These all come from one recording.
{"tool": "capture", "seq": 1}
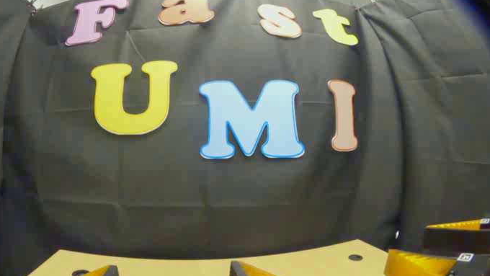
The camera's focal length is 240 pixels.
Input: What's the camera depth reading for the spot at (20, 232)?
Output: Its depth is about 44.4 cm.
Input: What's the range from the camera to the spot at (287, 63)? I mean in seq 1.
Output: Roughly 75.8 cm from the viewpoint.
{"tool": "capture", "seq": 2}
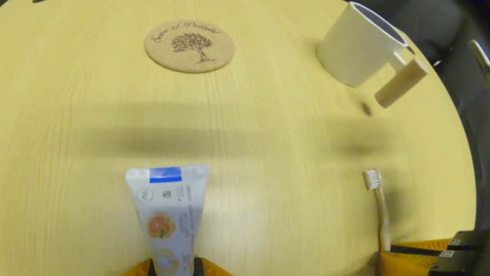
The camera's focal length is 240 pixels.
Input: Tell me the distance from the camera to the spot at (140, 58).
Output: Looks like 20.0 cm.
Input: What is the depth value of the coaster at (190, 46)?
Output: Estimated at 22.3 cm.
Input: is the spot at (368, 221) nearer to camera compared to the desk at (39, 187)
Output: No.
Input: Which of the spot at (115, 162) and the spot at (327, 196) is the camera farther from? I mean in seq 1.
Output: the spot at (327, 196)
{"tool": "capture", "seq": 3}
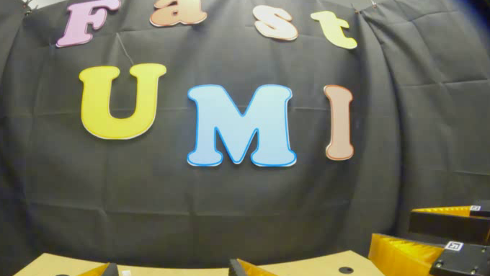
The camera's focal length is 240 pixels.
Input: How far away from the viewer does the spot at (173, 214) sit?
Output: I'd estimate 74.6 cm.
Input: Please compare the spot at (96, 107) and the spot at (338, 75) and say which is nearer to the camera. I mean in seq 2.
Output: Pretty sure it's the spot at (96, 107).
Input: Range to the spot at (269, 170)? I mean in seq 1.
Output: 69.1 cm or so.
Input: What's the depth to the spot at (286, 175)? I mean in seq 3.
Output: It's roughly 86.8 cm from the lens.
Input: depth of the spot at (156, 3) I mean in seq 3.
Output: The spot at (156, 3) sits about 81.2 cm away.
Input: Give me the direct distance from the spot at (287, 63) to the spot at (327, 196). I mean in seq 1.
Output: Estimated: 51.9 cm.
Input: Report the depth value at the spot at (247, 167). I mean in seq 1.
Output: 67.5 cm.
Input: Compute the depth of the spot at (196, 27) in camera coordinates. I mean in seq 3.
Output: The depth is 83.8 cm.
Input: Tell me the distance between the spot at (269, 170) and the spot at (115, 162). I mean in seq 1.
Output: About 46.0 cm, straight-line.
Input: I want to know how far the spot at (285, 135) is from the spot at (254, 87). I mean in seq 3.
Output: The distance is about 22.8 cm.
